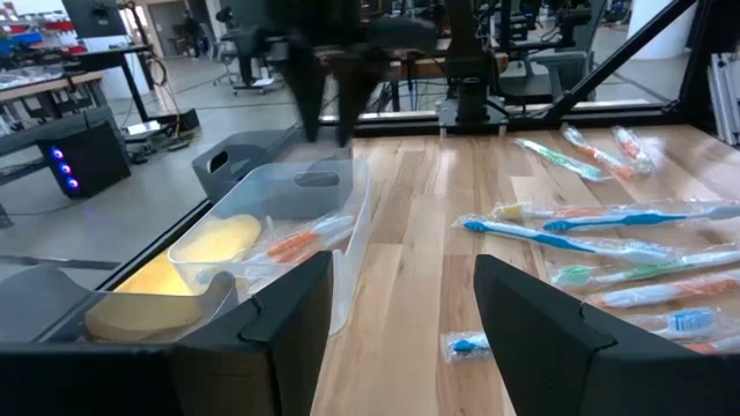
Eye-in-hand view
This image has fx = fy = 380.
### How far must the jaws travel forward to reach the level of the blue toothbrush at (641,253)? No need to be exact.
20 cm

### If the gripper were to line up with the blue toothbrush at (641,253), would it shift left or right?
right

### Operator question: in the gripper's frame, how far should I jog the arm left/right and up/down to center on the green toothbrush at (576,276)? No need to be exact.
16 cm to the right / 11 cm down

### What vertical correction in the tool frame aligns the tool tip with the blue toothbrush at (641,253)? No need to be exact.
9 cm down

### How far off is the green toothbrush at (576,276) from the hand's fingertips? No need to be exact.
27 cm

